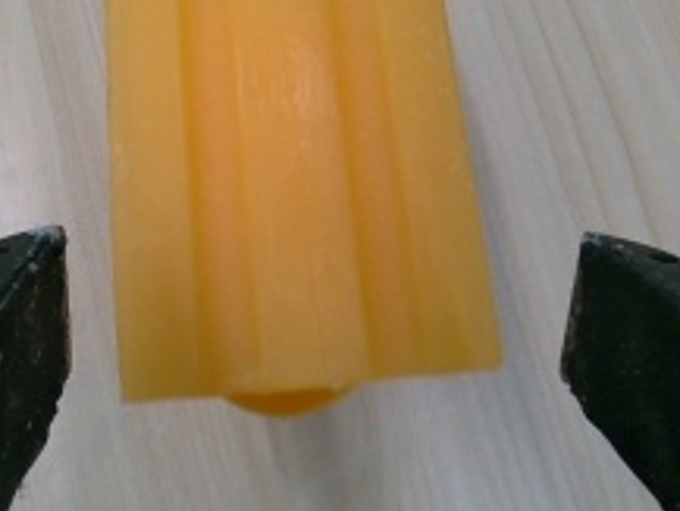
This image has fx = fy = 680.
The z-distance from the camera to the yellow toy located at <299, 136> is 13 centimeters.
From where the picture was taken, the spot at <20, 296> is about 8 centimeters away.
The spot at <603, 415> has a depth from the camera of 9 centimeters.
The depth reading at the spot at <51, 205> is 21 centimeters.
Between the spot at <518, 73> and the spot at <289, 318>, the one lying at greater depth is the spot at <518, 73>.
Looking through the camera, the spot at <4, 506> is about 7 centimeters away.
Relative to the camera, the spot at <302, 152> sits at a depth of 13 centimeters.
